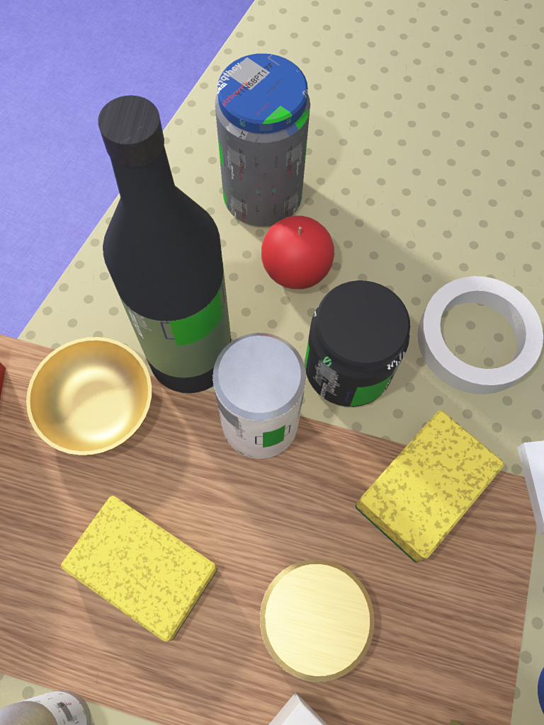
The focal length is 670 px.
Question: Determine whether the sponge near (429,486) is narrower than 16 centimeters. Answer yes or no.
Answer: yes

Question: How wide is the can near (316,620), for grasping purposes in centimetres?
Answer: 8.4 centimeters

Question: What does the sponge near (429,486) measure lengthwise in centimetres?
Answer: 10.7 centimeters

